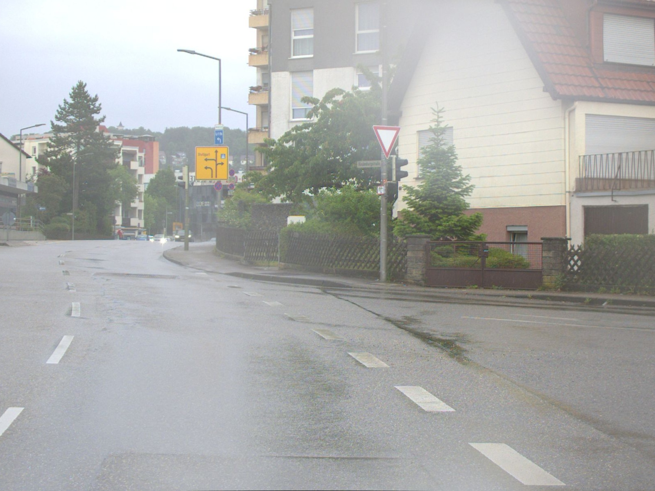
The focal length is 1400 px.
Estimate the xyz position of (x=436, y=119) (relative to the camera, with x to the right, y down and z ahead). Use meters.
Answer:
(2.95, -3.37, 37.92)

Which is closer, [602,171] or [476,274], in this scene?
[476,274]

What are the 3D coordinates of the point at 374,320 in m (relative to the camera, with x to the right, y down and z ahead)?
(0.68, 1.07, 20.24)

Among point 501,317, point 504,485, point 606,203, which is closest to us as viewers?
point 504,485

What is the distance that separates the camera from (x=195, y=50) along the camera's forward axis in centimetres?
6243

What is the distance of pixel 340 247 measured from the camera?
33.8 metres

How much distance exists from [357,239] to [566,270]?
5934 mm

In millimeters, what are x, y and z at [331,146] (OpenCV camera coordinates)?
(113, -3002, 42644)

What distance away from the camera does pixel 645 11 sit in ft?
112

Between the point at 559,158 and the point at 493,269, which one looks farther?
the point at 559,158

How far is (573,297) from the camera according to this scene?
1057 inches

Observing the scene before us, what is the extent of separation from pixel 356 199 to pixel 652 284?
10555 mm

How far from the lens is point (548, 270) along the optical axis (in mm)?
29320

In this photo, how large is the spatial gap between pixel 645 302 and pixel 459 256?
6783 millimetres

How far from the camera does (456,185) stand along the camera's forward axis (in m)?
32.2

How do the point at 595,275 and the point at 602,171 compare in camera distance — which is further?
the point at 602,171

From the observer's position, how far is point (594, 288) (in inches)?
1117

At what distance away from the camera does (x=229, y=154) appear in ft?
204

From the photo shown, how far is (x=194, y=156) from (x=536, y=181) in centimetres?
3029

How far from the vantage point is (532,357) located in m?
15.2

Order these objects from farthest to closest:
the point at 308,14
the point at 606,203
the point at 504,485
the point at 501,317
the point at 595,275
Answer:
the point at 308,14 > the point at 606,203 > the point at 595,275 > the point at 501,317 > the point at 504,485

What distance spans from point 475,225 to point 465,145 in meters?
1.91

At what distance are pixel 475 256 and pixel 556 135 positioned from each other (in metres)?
3.98
